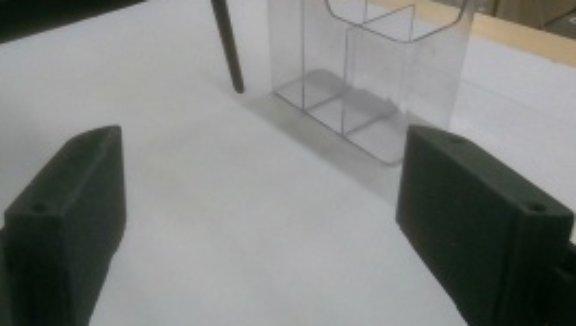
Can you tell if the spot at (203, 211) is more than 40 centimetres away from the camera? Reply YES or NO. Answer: NO
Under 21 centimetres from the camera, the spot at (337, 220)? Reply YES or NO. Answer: NO
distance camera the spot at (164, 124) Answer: Approximately 34.8 centimetres.
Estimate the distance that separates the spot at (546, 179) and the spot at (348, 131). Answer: They're about 11.7 centimetres apart.
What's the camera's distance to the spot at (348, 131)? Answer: 32.4 centimetres.
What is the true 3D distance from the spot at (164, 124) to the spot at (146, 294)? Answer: About 14.9 centimetres apart.
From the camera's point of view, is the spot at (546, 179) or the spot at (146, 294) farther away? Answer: My answer is the spot at (546, 179).
